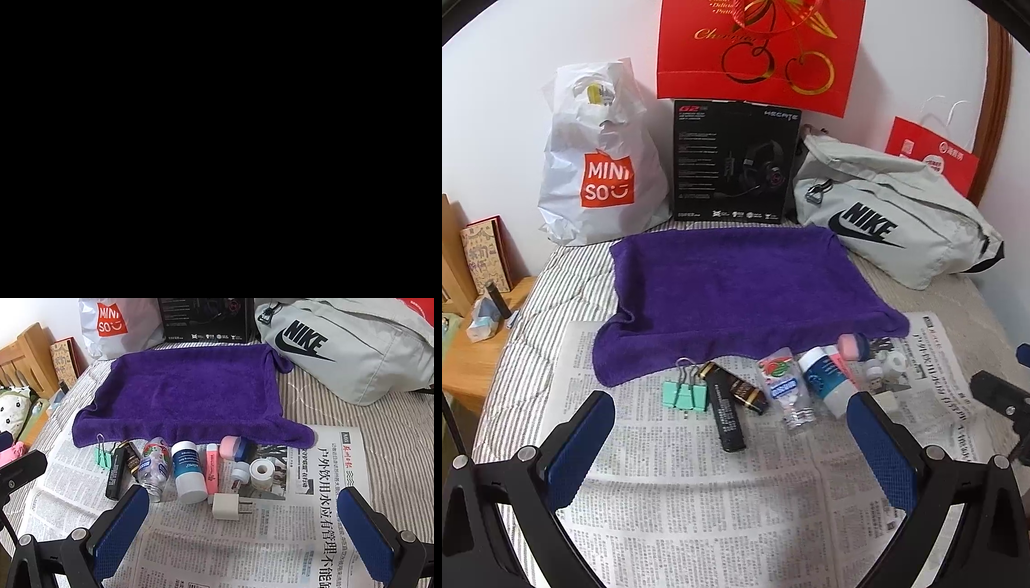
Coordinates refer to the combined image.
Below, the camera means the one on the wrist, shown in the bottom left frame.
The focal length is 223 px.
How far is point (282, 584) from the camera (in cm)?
18.7
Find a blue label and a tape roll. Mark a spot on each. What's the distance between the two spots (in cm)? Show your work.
Blue label: pixel (185, 467), depth ≈ 25.5 cm
Tape roll: pixel (262, 471), depth ≈ 26.7 cm
Gap in the image plane ≈ 9.3 cm
Depth gap = 26.7 − 25.5 = 1.2 cm
Total distance = √(gap in the image plane² + depth gap²) = √(9.3² + 1.2²) = 9.4 cm
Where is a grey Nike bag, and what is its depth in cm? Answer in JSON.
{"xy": [351, 340], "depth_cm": 30.2}
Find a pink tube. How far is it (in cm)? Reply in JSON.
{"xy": [212, 468], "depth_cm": 28.0}
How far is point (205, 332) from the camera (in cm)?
49.8
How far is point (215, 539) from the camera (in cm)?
22.5
